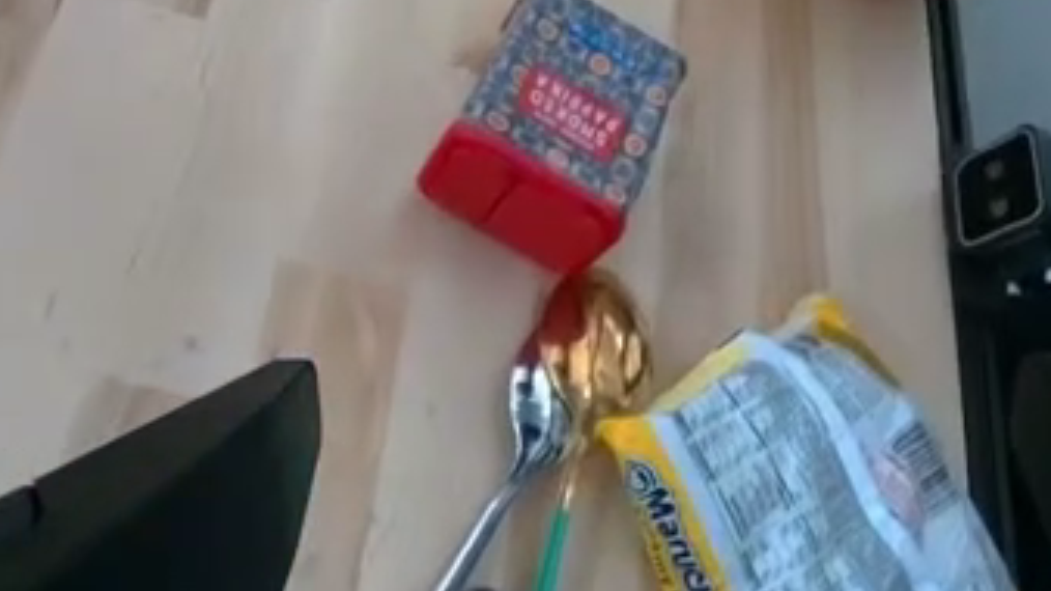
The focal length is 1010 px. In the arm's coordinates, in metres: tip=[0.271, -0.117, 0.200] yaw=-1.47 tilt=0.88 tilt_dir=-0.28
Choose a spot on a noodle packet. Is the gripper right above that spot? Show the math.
Noodle packet: at (834, 583)
Where the gripper would land: (313, 587)
Offset right in the picture ≈ 0.150 m
Offset up in the picture ≈ 0.003 m
Picture right, in the arm's axes = (cos(yaw), sin(yaw)) = (cos(-1.47), sin(-1.47)) = (0.101, -0.995)
Picture up, in the arm's axes = (-sin(yaw), cos(yaw)) = (0.995, 0.101)
Move = offset right × picture right + offset up × picture up = 0.150 × (0.101, -0.995) + 0.003 × (0.995, 0.101) = (0.018, -0.149) m
Target = tip + move = (0.271, -0.117) + (0.018, -0.149) = (0.289, -0.266) m
Distance to move = √(0.018² + (-0.149)²) = 0.150 m
Lined up (within 0.02 m)? 0.150 ≥ 0.02, so no
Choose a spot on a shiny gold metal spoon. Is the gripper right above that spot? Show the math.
Shiny gold metal spoon: at (592, 325)
Where the gripper would land: (313, 587)
Offset right in the picture ≈ 0.083 m
Offset up in the picture ≈ 0.087 m
Picture right, in the arm's axes = (cos(yaw), sin(yaw)) = (cos(-1.47), sin(-1.47)) = (0.101, -0.995)
Picture up, in the arm's axes = (-sin(yaw), cos(yaw)) = (0.995, 0.101)
Move = offset right × picture right + offset up × picture up = 0.083 × (0.101, -0.995) + 0.087 × (0.995, 0.101) = (0.095, -0.074) m
Target = tip + move = (0.271, -0.117) + (0.095, -0.074) = (0.366, -0.191) m
Distance to move = √(0.095² + (-0.074)²) = 0.120 m
Lined up (within 0.02 m)? 0.120 ≥ 0.02, so no
